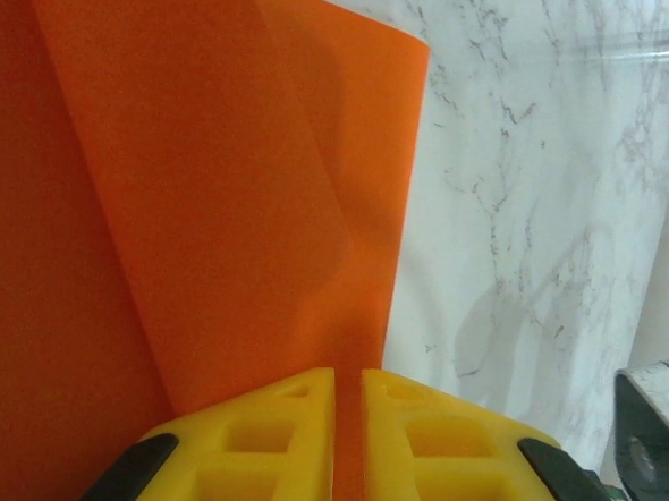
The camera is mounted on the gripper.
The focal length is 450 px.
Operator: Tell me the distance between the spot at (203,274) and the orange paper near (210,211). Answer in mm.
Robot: 10
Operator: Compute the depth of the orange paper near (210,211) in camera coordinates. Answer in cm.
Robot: 6.8
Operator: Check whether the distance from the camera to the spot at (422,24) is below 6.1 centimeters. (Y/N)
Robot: N
